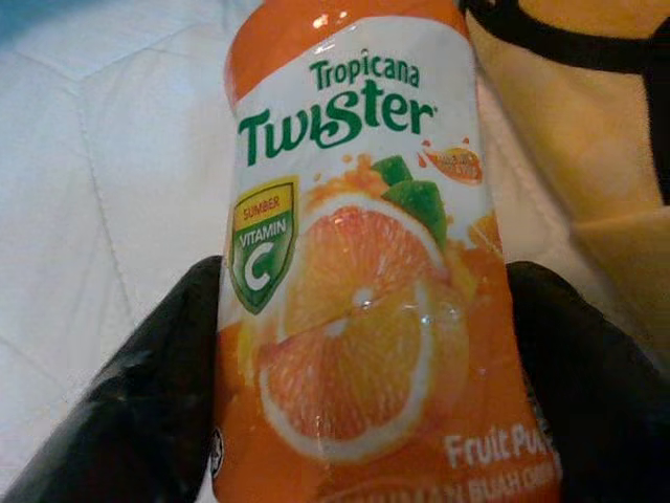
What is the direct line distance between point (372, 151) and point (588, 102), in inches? Somewhere around 2.4 in.
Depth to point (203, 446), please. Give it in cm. Around 6.9 cm.
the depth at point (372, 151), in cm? Around 7.4 cm.
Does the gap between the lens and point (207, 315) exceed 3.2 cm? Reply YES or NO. YES.
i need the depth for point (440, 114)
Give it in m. Depth: 0.081 m.
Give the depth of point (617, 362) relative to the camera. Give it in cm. I'd estimate 6.4 cm.
